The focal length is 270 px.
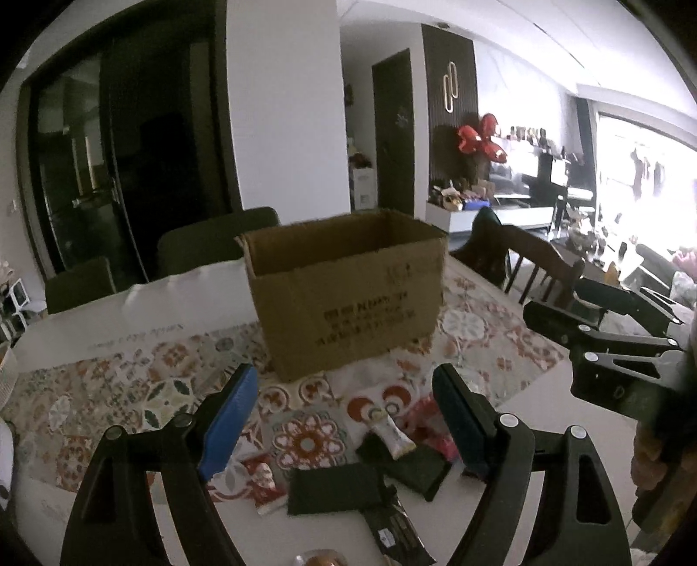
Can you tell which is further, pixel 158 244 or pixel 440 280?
pixel 158 244

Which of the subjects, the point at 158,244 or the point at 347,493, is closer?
the point at 347,493

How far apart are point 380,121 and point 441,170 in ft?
4.143

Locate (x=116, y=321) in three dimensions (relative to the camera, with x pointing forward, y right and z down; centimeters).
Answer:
(44.9, -52.8, 5.9)

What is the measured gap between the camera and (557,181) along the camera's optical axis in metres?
2.541

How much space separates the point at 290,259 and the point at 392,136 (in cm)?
311.4

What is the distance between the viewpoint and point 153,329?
1.384ft

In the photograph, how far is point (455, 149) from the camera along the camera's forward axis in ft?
7.401

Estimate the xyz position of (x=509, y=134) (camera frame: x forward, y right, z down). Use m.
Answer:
(2.234, 1.881, -1.859)

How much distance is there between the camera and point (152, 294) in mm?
543

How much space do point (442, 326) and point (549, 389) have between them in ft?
0.636

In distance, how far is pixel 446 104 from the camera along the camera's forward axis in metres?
1.942

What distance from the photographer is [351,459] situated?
0.231m

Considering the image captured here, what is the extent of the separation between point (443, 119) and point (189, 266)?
8.401 feet

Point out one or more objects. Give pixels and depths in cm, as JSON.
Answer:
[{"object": "bench", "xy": [514, 392], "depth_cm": 27.3}, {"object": "cardboard box", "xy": [348, 296], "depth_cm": 28.3}, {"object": "tablecloth", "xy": [130, 335], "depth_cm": 40.8}]

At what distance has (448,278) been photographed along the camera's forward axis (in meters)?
0.514

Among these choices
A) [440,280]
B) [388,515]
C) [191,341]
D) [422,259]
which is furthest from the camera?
[191,341]

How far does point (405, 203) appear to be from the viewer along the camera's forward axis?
2.941 meters
